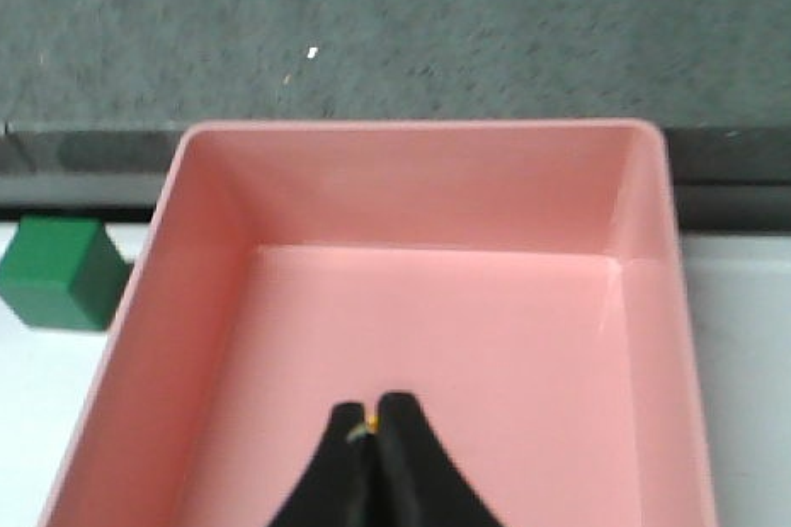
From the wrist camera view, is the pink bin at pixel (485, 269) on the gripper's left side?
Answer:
No.
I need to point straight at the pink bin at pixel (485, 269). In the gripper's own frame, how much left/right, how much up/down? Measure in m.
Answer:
Right: 0.062 meters and down: 0.109 meters.
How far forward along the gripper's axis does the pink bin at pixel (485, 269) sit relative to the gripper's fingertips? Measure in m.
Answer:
About 0.327 meters.
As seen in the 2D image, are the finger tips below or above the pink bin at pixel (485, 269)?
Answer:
Below.
